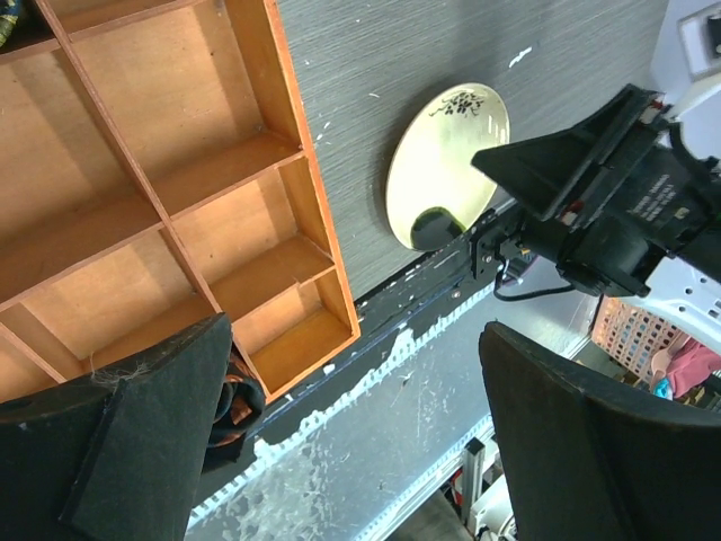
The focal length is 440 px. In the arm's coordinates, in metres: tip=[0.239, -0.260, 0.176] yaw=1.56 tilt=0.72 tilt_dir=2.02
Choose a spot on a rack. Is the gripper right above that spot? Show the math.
Rack: pixel (163, 203)
Spot straight below the gripper: (214, 202)
Error right in the image ≈ -0.021 m
Error up in the image ≈ 0.001 m
Image right, in the arm's axes = (cos(yaw), sin(yaw)) = (cos(1.56), sin(1.56)) = (0.011, 1.000)
Image up, in the arm's axes = (-sin(yaw), cos(yaw)) = (-1.000, 0.011)
Move = error right × image right + error up × image up = -0.021 × (0.011, 1.000) + 0.001 × (-1.000, 0.011) = (-0.001, -0.021) m
Target = tip + move = (0.239, -0.260) + (-0.001, -0.021) = (0.238, -0.281) m
Length of the move = √((-0.001)² + (-0.021)²) = 0.021 m
Lined up (within 0.02 m)? 0.021 ≥ 0.02, so no
